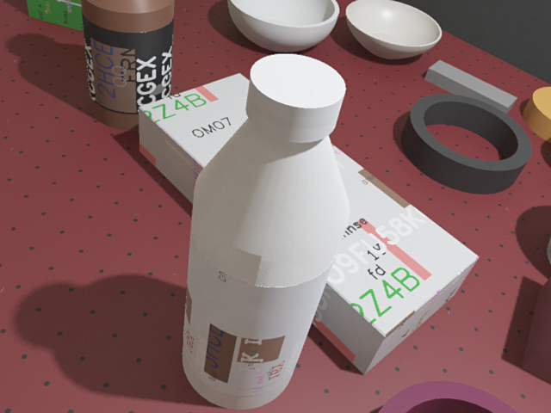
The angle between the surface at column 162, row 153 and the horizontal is 90°.
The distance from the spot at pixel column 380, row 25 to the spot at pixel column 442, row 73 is 98mm.
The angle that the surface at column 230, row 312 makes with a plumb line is 0°.
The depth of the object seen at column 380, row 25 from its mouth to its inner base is 26mm.
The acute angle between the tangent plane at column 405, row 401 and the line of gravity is 90°.
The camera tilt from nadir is 46°.
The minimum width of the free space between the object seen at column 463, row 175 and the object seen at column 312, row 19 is 112mm.
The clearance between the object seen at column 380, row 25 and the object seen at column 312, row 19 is 10mm.
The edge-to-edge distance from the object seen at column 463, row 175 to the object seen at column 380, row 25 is 66mm.
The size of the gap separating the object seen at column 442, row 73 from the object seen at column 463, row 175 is 32mm.
